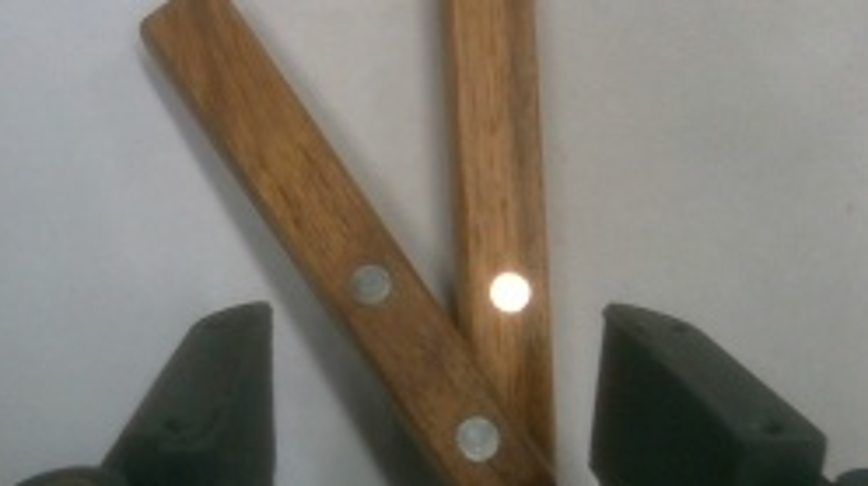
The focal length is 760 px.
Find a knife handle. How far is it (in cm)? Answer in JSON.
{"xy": [309, 197], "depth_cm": 11.6}
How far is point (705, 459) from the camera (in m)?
0.07
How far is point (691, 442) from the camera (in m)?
0.08
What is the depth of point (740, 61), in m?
0.14
